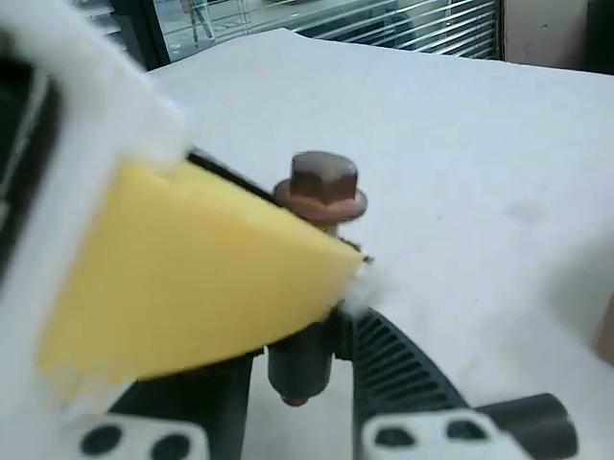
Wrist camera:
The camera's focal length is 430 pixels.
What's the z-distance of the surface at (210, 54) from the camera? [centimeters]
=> 60.2 centimeters.
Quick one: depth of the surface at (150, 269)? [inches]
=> 2.1 inches.
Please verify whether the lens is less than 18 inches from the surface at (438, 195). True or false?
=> True.
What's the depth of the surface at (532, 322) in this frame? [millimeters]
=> 166 millimeters.
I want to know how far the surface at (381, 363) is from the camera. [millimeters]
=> 95 millimeters.
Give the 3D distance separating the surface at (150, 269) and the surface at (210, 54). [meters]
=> 0.615 meters.
